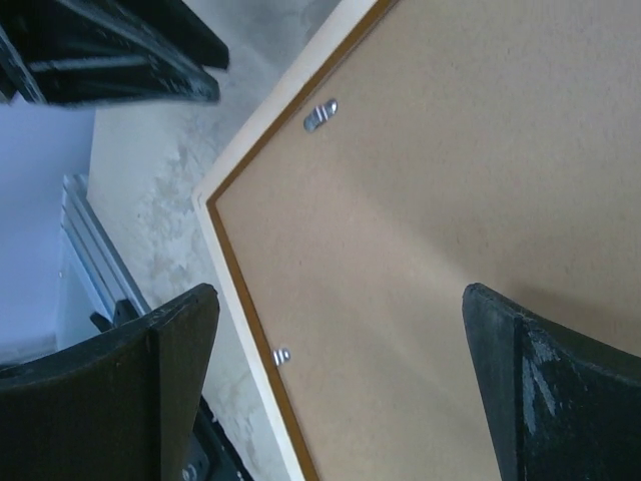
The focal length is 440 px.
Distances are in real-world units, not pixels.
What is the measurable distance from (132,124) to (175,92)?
0.696ft

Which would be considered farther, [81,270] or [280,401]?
[81,270]

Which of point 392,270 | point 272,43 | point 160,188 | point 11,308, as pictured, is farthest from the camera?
point 11,308

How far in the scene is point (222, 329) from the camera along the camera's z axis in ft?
1.092

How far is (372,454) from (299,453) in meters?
0.053

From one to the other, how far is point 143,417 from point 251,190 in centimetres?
18.3

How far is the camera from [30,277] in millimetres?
597

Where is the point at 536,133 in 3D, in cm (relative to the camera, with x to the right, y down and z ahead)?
(7.5, -3.7, 14.7)

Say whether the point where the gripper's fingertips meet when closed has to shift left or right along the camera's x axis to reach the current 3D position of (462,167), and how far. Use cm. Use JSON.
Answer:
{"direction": "right", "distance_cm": 4.9}

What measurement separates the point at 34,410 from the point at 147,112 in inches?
14.09

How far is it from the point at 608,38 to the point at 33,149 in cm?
55.3

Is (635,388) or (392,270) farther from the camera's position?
(392,270)

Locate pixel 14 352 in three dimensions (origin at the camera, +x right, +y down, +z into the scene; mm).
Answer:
(-448, 164, 654)

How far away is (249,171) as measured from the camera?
0.264 meters

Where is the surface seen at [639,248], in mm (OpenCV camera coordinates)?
(101, 2, 131)

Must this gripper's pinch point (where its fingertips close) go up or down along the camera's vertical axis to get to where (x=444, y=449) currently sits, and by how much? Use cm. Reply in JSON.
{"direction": "down", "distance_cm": 7.5}

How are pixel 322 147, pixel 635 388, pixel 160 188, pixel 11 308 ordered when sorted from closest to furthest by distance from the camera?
pixel 635 388 < pixel 322 147 < pixel 160 188 < pixel 11 308

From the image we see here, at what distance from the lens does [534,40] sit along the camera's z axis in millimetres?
144

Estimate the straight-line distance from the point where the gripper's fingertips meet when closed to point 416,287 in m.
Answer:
0.056

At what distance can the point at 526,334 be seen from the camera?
0.096m

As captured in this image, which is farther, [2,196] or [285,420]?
[2,196]

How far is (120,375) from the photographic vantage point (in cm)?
8.6

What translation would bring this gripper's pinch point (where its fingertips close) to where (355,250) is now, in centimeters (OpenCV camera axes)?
(1.1, -1.3, 6.7)

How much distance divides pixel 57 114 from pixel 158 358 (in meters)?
0.489

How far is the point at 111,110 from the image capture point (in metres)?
0.437

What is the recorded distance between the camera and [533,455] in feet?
0.303

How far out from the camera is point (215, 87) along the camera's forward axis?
0.722ft
